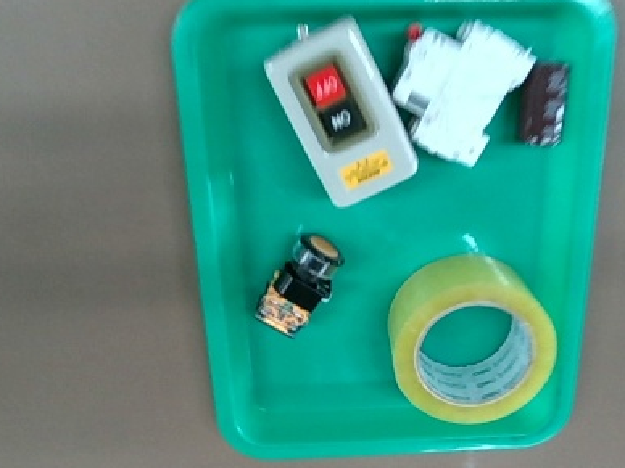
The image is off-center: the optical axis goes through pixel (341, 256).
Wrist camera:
Suppose the camera sits at the origin with axes x right, y down, z forward. Where, in centimeters, is the tape?
Answer:
(10.5, 9.6, 44.6)
